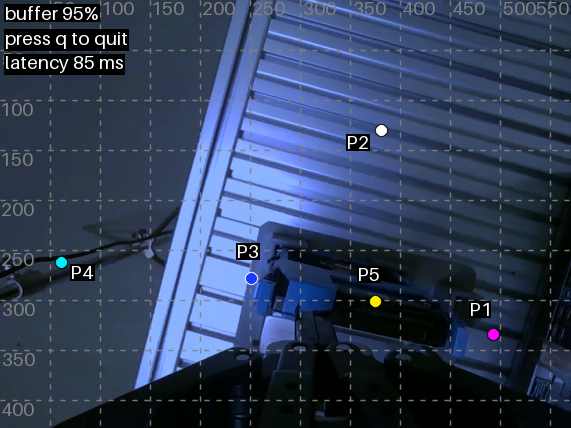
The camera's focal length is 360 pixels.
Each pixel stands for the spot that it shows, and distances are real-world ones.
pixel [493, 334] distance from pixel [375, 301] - 22.8 cm
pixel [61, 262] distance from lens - 116.3 cm
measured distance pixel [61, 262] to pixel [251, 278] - 108.8 cm
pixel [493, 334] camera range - 34.8 cm
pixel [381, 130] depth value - 34.1 cm
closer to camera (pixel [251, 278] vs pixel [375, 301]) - pixel [375, 301]
